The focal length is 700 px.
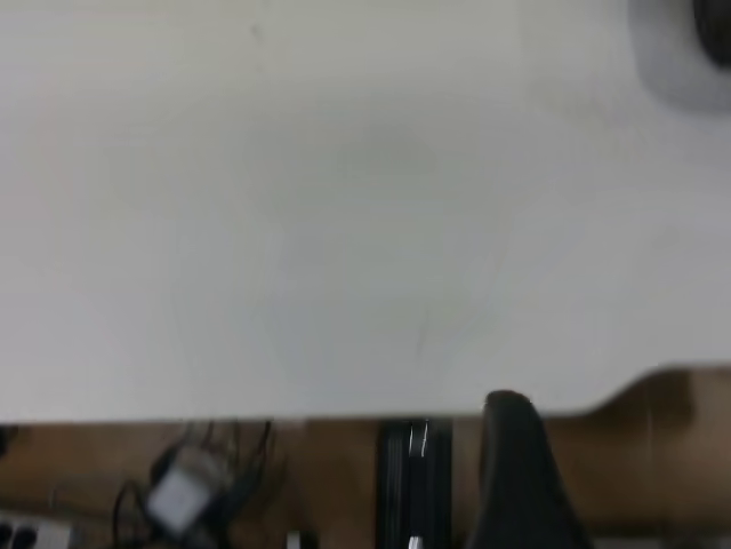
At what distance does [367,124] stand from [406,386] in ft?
0.525

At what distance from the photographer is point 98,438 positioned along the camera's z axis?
3.702 ft

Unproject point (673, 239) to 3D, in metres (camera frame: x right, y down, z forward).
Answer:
(0.173, -0.025, 0.407)

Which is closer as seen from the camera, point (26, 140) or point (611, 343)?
point (611, 343)

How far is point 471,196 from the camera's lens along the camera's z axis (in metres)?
0.416

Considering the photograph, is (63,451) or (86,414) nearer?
(86,414)

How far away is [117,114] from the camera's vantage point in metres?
0.431

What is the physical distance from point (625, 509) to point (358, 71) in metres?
0.852

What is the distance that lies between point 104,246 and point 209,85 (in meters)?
0.117

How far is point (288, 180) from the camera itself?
0.421 m

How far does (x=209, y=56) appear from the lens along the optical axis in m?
0.437

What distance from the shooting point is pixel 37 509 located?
111.6 cm

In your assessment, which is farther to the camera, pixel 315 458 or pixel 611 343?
pixel 315 458

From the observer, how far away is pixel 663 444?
3.463ft

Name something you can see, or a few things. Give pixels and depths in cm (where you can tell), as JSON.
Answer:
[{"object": "notch", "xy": [640, 388]}, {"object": "small grey box", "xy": [176, 498], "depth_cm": 103.8}]

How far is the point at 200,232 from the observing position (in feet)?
1.362

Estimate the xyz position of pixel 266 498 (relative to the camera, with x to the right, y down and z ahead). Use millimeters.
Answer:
(-164, 331, 1081)

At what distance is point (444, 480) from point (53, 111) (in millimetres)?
790
